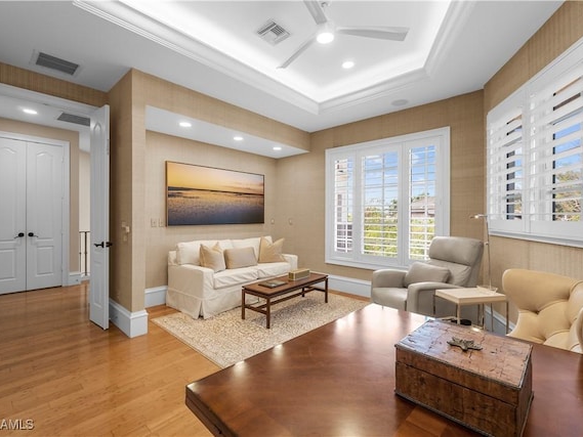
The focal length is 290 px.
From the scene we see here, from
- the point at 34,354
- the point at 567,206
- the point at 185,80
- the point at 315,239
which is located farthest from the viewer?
the point at 315,239

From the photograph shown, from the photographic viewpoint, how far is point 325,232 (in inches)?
200

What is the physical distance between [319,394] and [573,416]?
514 mm

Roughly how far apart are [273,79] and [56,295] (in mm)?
4592

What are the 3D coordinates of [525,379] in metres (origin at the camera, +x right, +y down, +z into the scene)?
(0.46, 0.32, 0.58)

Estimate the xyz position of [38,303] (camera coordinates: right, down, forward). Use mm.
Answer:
(-3566, 1200, 4085)

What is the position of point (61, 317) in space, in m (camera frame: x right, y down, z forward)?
(-2.81, 1.22, 3.55)

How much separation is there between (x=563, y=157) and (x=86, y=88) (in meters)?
4.66

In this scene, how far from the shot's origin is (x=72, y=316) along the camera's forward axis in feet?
11.8

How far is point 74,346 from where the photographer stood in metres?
2.79

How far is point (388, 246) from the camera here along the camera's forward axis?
4310mm

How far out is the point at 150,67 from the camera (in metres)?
2.97

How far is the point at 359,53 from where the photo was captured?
319 centimetres

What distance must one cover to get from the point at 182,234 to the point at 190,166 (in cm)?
108

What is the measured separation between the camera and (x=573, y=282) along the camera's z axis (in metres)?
1.28

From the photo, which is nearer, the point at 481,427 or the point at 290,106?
the point at 481,427

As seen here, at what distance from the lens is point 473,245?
122 inches

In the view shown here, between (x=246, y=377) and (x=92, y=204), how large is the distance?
3.57 meters

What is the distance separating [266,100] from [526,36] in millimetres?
2674

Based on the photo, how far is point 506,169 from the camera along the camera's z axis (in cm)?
287

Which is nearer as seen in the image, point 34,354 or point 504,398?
point 504,398

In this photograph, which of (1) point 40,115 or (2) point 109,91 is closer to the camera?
(2) point 109,91

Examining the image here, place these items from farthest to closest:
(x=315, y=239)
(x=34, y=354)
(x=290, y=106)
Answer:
(x=315, y=239) → (x=290, y=106) → (x=34, y=354)
